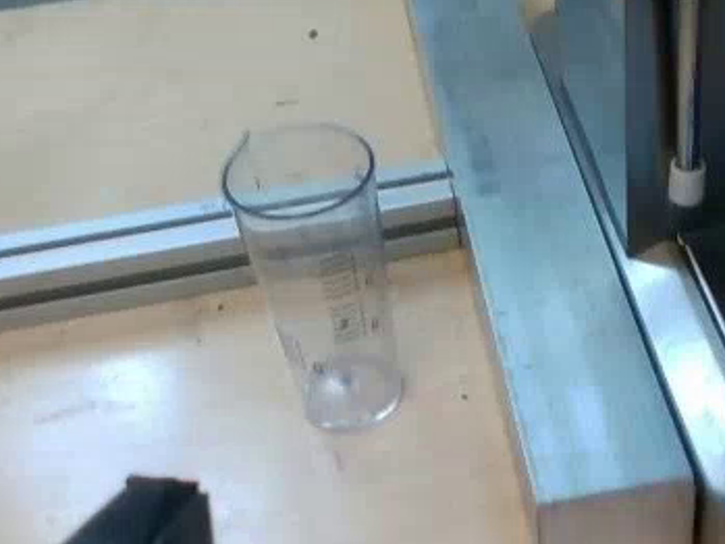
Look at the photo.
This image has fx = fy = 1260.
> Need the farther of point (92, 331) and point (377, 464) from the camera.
point (92, 331)
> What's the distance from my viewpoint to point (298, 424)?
about 50cm
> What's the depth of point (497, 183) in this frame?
about 51cm
